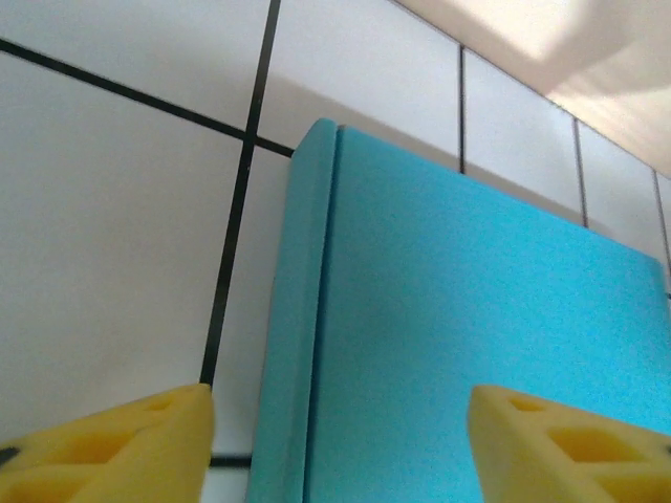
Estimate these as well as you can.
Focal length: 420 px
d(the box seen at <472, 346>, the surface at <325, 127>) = 0.084m
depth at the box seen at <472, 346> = 0.136m
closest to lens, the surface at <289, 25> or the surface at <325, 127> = The surface at <325, 127>
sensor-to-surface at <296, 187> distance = 0.134m
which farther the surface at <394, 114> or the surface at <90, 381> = The surface at <394, 114>
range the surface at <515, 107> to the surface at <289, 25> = 0.135m
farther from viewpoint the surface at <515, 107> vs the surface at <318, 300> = The surface at <515, 107>
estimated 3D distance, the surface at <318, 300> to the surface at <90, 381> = 0.060m
